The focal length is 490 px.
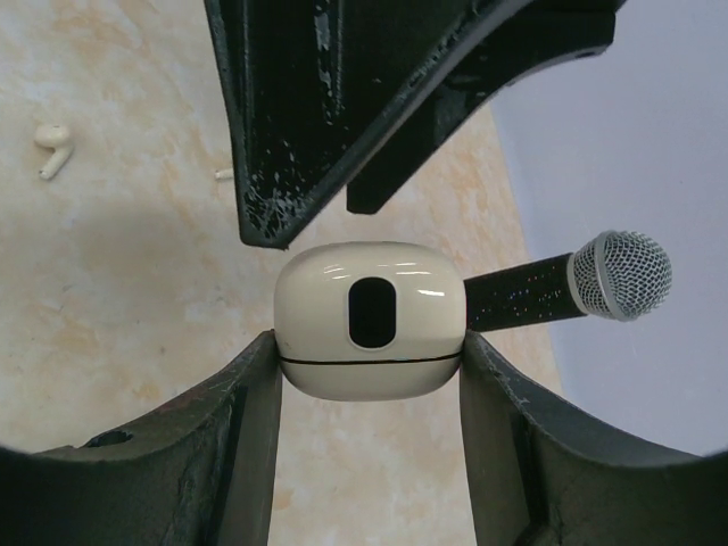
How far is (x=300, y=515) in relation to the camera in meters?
0.334

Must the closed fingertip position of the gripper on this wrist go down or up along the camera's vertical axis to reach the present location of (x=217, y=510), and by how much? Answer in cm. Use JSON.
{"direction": "down", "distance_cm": 1.8}

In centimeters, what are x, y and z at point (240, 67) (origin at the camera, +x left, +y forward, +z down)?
(2.6, 10.7, -4.4)

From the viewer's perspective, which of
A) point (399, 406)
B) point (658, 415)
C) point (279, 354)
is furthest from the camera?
point (658, 415)

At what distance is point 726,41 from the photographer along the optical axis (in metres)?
0.494

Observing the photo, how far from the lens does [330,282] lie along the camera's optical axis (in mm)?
127

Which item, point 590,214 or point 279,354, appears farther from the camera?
point 590,214

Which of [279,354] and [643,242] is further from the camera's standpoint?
[643,242]

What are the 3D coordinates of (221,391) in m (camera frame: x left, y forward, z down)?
(0.028, 0.098, 0.023)

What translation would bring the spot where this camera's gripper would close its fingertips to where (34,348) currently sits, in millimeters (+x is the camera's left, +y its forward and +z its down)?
(171, 108, 17)

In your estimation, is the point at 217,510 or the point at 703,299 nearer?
the point at 217,510

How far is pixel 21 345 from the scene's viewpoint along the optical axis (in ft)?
0.831

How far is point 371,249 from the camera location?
5.13 inches

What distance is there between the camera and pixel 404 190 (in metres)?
0.492

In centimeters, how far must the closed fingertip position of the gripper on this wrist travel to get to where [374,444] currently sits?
27.0

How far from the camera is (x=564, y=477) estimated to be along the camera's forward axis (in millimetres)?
63

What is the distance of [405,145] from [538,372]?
1.555 feet

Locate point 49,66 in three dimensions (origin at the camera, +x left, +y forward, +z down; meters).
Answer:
(0.182, 0.293, -0.120)

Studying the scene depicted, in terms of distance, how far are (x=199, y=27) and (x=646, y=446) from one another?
39.9 cm

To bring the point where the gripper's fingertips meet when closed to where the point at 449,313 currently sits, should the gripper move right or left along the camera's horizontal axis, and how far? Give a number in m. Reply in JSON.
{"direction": "right", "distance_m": 0.019}

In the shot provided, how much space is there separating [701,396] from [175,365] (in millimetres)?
556

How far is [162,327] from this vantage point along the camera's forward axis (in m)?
0.302

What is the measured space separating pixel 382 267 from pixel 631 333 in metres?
0.564

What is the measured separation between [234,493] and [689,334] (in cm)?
59.9

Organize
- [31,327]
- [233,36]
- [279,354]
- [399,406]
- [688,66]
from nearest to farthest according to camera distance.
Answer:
[233,36] < [279,354] < [31,327] < [399,406] < [688,66]

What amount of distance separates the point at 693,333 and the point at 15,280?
24.51 inches

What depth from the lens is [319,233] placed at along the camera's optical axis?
40.2 centimetres
